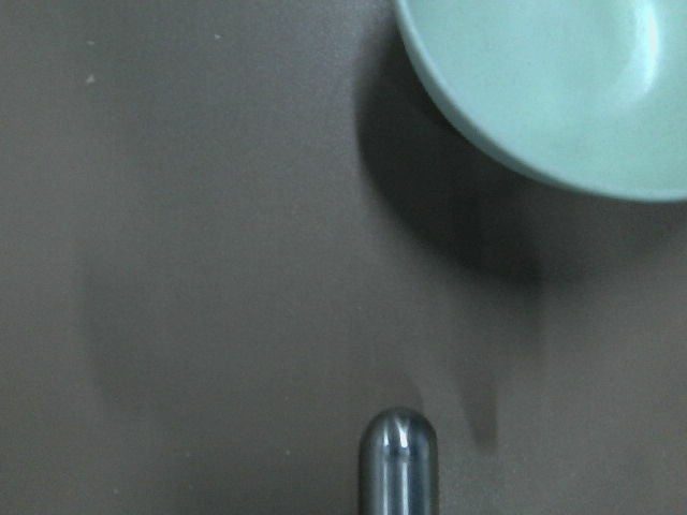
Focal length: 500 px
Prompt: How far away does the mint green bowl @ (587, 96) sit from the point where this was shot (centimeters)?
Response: 17.5

